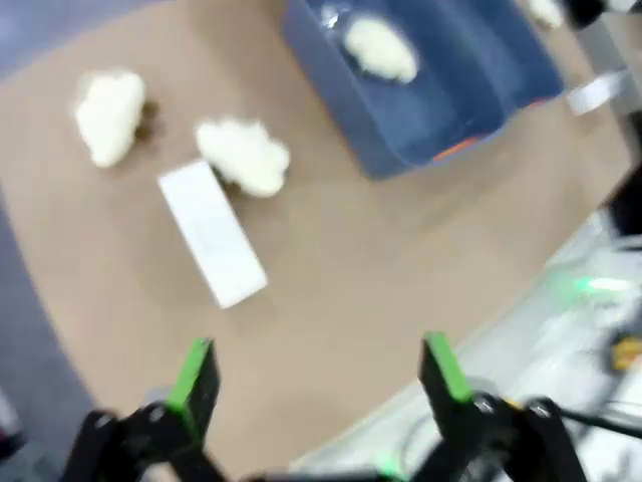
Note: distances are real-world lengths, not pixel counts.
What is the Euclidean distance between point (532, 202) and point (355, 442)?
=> Roughly 50.5 cm
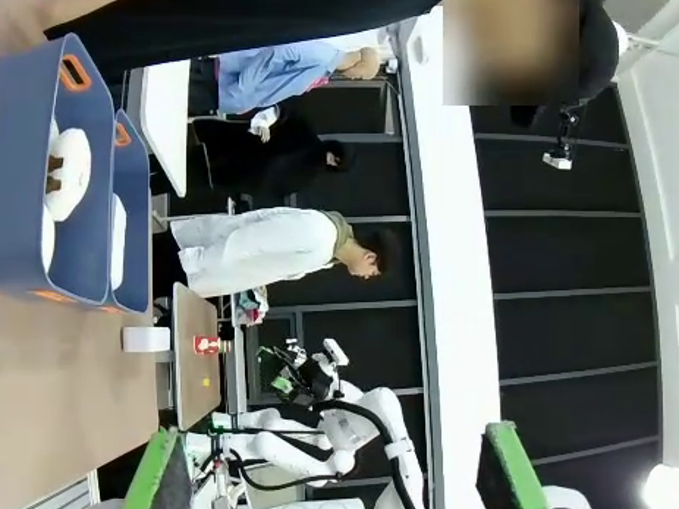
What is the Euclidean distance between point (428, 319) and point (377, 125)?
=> Roughly 174.7 cm
